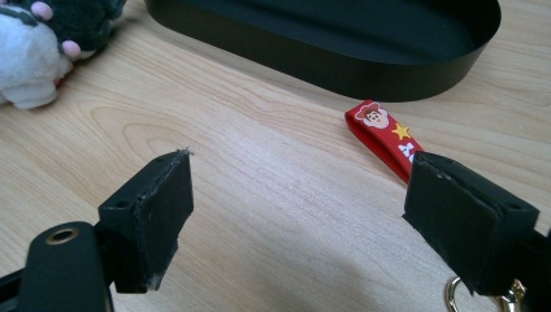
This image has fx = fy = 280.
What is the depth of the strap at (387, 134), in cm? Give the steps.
Real size: about 2.0 cm
Endpoints: (373, 151), (398, 123)
Apparent size = sqrt((398 - 373)^2 + (151 - 123)^2) = 38 px
Distance from the camera = focal length * real size / apparent size = 280 * 2.0 / 38 = 14.7 cm
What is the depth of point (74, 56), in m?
0.192
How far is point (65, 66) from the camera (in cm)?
19.0
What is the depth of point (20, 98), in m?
0.170
